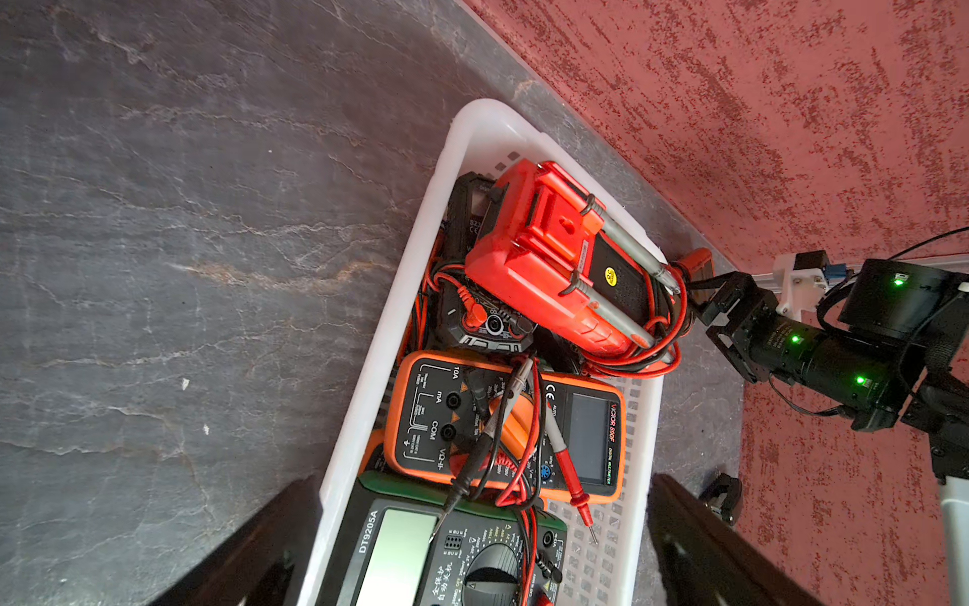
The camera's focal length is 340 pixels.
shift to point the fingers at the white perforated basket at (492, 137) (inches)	0.3 to the right, 3.0 up
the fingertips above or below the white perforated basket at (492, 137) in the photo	below
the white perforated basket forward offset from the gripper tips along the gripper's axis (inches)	7.4
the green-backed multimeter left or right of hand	left
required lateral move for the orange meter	left
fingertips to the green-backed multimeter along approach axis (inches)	1.7
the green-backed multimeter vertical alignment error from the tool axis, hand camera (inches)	4.8 down
